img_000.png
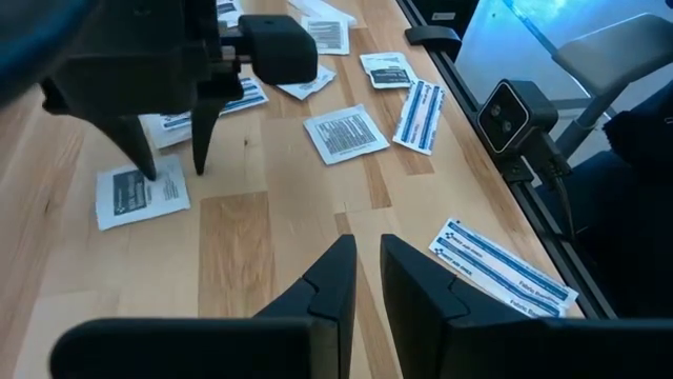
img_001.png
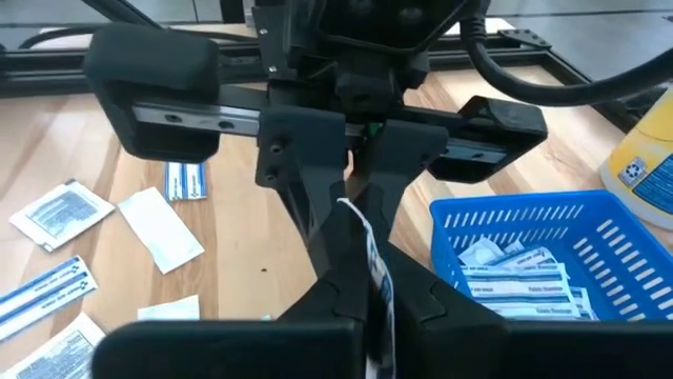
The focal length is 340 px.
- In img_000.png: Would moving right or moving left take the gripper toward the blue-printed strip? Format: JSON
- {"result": "right"}
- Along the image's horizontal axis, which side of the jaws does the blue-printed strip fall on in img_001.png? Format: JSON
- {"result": "left"}
